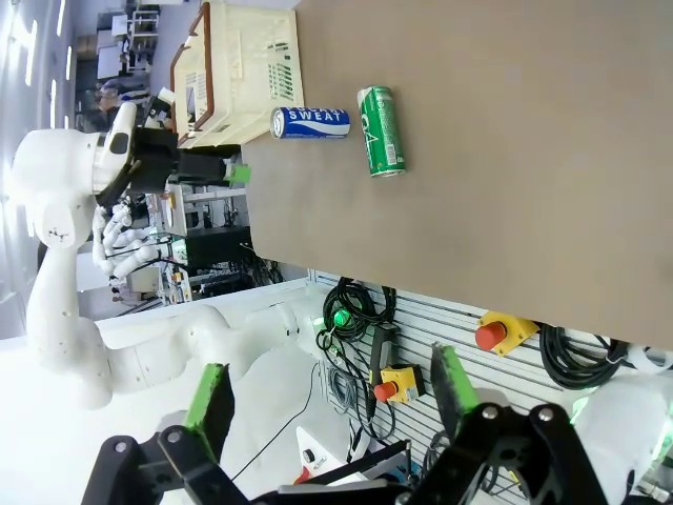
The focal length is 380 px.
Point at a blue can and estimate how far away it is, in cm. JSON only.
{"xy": [310, 120], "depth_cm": 59.2}
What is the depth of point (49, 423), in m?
1.29
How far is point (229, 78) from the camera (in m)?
0.66
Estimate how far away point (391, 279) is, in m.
0.63
